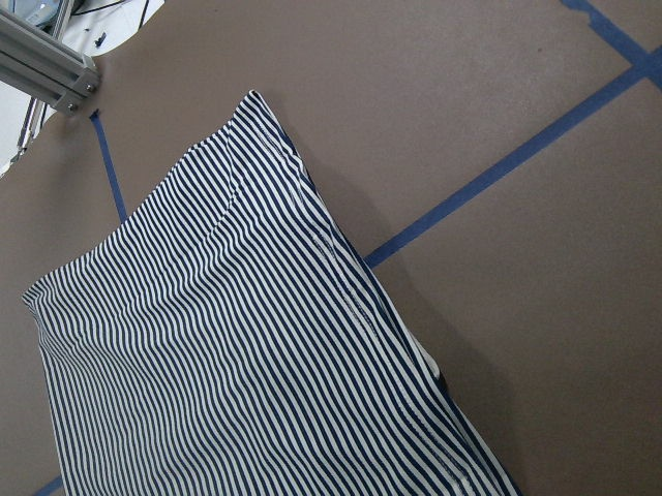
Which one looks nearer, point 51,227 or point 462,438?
point 462,438

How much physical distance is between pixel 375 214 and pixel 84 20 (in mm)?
766

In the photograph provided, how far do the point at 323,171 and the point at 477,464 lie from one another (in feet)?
0.734

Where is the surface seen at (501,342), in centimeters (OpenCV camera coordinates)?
(9.6, 5.5, 27.3)

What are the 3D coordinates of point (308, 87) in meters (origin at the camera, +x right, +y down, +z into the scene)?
(-0.019, -0.131, 0.394)

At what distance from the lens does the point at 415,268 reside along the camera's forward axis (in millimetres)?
310

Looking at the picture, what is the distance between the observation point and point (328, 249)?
0.338 metres

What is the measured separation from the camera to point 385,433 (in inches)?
11.15

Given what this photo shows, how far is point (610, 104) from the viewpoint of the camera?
0.901ft

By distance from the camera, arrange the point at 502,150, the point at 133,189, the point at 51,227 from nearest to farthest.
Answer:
the point at 502,150 → the point at 133,189 → the point at 51,227

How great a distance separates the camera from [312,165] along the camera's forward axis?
37.3 centimetres

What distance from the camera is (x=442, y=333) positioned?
291 millimetres

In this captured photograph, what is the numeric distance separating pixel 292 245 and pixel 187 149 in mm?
172

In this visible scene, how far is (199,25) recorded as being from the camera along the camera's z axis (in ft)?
1.603

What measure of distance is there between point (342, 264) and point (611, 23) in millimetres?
221

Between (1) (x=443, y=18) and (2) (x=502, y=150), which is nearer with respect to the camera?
(2) (x=502, y=150)

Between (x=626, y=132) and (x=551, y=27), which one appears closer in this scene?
(x=626, y=132)

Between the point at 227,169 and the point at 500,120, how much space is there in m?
0.228

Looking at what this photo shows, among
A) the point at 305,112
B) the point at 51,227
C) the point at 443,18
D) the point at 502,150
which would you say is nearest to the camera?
the point at 502,150

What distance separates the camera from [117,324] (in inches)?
17.04

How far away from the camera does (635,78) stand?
0.271 meters

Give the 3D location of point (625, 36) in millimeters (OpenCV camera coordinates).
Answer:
(172, -123, 280)

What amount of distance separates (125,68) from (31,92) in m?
0.102
